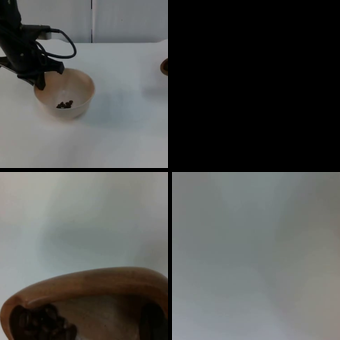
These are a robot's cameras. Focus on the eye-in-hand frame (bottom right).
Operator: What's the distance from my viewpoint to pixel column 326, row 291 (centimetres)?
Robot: 17.1 cm or so.
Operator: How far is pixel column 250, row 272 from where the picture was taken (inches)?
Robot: 6.7 in, roughly.
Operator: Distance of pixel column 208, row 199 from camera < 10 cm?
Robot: no
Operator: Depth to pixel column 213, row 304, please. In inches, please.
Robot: Estimated at 6.8 in.
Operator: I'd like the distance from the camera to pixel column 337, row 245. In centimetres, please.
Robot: I'd say 16.7 cm.
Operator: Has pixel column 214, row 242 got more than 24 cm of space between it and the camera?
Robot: no
